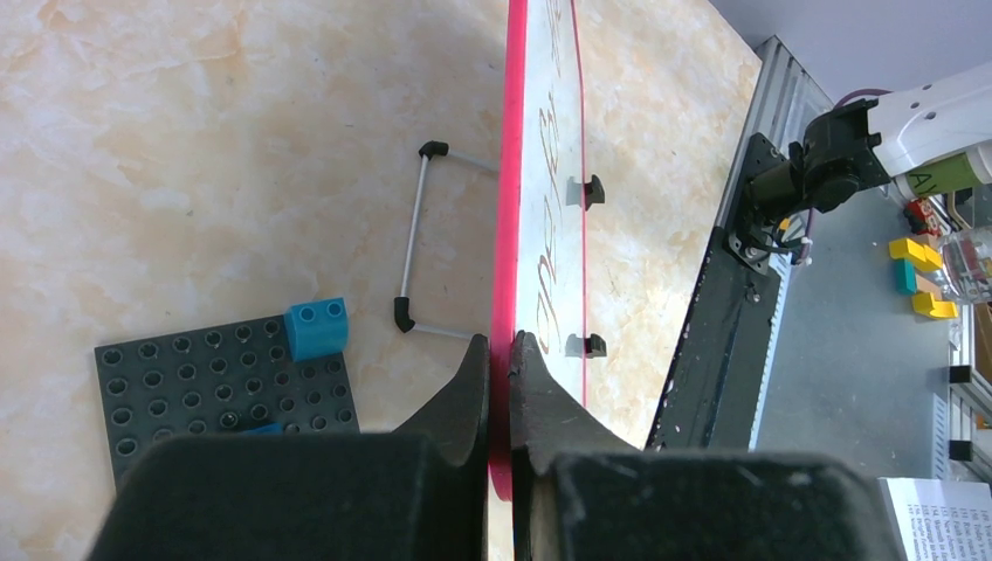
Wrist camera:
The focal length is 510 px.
L/R offset to the dark studded baseplate at pixel 205,380 (centimetres; positive means right):
-17.2
the small blue brick at pixel 318,318 left or right of hand:
left
fingertips to the dark studded baseplate at pixel 205,380 along approach axis (centimetres):
6.0
